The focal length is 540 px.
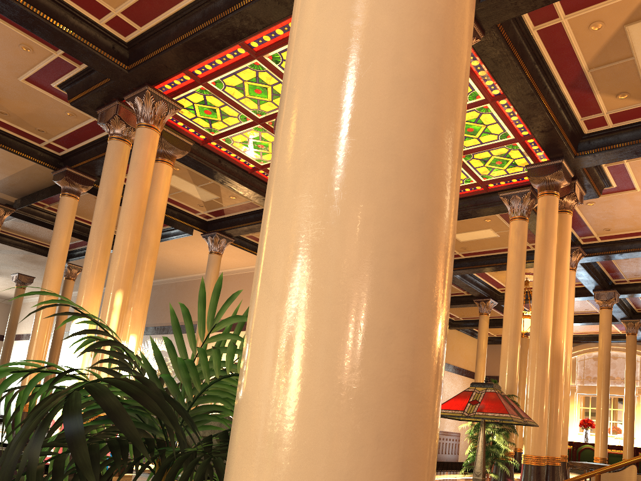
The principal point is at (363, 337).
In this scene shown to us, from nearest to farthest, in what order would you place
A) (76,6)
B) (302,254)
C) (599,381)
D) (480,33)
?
(302,254) < (480,33) < (76,6) < (599,381)

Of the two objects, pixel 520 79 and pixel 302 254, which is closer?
pixel 302 254

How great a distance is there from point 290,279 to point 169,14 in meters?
7.96

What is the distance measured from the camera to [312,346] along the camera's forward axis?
2.59 ft

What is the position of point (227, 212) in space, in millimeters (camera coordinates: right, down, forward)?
(-3538, -3210, 13996)

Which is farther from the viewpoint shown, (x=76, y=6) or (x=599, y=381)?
(x=599, y=381)

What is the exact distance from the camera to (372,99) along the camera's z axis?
2.78 feet

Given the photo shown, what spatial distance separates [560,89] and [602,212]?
4690 millimetres

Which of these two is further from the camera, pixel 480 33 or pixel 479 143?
pixel 479 143

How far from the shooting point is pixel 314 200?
84cm

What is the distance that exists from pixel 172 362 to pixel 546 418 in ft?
27.3

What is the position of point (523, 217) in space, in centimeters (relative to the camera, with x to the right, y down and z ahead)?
(307, -233, 1052)

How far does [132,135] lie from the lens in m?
9.06

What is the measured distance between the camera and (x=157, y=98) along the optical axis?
8.41 m

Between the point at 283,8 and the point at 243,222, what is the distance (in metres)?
7.91

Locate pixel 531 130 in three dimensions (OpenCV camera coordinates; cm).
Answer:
(258, -323, 850)

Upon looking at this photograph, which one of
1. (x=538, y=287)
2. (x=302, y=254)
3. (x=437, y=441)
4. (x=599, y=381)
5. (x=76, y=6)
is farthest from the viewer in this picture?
(x=599, y=381)

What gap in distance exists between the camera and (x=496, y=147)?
9525 mm

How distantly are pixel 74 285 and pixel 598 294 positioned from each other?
22.3m

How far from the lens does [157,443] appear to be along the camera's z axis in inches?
49.3

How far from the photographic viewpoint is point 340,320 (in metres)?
0.79

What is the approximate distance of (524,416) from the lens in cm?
198

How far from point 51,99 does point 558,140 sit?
8.68 meters
